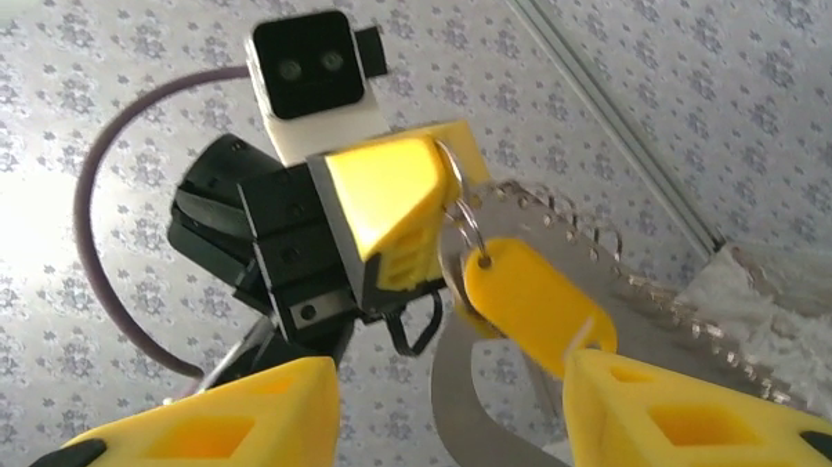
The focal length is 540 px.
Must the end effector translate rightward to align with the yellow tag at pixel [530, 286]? yep
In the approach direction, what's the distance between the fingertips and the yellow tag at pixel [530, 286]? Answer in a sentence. The gripper's remaining advance to be level with the yellow tag at pixel [530, 286] is 0.040 m.
